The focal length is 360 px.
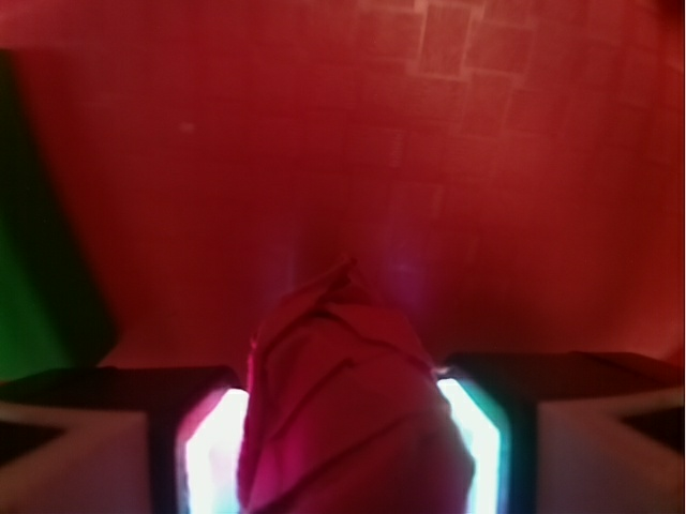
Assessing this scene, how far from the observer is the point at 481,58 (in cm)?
7.0

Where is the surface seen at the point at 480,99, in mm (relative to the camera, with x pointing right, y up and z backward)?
(33, 35, -74)

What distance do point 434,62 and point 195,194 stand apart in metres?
0.060

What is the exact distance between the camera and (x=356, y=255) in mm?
88

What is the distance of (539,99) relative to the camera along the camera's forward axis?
0.239ft

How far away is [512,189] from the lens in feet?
0.264

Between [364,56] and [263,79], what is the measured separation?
22mm

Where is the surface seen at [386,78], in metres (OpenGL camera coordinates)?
(0.013, 0.039, -0.073)

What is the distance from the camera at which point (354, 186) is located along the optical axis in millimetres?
82

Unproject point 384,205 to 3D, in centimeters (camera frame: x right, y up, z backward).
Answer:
(1.4, 1.3, -8.3)

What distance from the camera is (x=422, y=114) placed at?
0.075m

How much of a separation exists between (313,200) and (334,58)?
0.031 meters

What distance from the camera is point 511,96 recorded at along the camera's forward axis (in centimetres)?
7.3

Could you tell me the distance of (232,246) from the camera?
0.290ft

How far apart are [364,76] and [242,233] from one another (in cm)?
4.5

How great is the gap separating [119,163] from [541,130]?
97 mm

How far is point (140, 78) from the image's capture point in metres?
0.074
